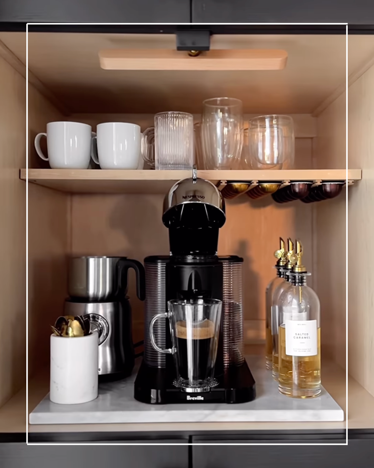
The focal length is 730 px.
the clear glass mug at pixel (192, 341), width
(in cm) Return JSON.
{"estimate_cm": 9.6}
What's the z-distance of the clear glass mug at pixel (192, 341) from the camera? (in cm) Return JSON.
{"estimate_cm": 103.9}
Taking depth into account, what's the distance between the clear glass mug at pixel (192, 341) and the frother control dial at pixel (99, 326)? (in cm) Return JSON.
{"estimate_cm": 18.1}
